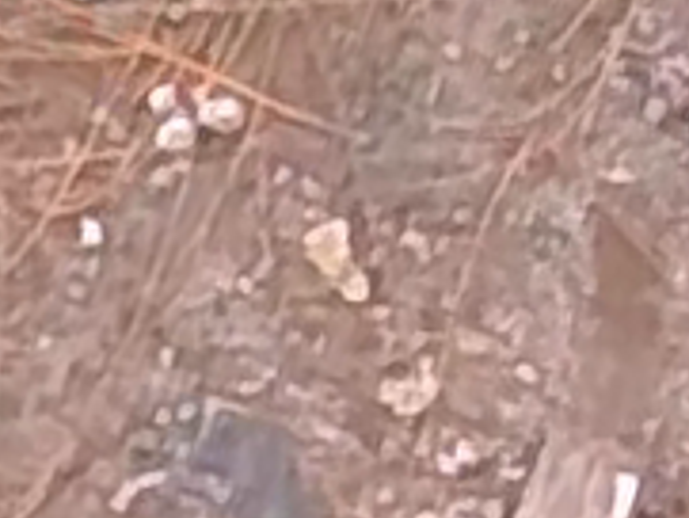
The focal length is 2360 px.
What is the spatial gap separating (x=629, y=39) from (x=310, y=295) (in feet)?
0.375

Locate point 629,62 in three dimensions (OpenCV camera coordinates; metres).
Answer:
(0.077, -0.053, 0.637)

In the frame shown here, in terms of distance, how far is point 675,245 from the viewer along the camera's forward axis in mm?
641

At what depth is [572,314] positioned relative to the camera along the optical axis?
25.58 inches

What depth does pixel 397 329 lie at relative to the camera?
2.160ft

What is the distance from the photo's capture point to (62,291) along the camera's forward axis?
0.684 meters

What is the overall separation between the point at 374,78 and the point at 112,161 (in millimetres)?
79

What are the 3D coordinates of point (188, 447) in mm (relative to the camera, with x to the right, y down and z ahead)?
(-44, 53, 681)

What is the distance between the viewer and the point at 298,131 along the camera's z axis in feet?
2.161

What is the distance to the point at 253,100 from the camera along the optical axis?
2.169 ft

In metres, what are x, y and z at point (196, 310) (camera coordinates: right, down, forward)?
(-0.041, 0.014, 0.674)

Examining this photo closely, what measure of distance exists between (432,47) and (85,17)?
0.323 ft

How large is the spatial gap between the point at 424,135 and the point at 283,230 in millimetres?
48

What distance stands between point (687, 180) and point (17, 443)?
20.8 centimetres

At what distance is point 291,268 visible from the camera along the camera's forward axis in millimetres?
665

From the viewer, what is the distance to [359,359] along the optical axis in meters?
0.663

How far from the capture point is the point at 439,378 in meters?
0.659

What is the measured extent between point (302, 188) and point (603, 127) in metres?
0.086
